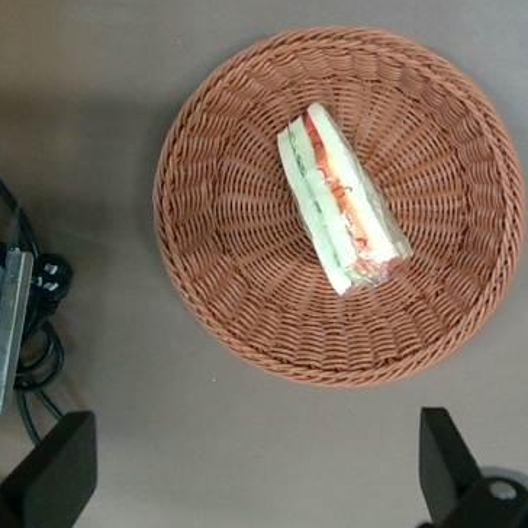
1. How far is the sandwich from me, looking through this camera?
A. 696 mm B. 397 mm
B. 397 mm
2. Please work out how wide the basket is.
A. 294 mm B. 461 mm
A. 294 mm
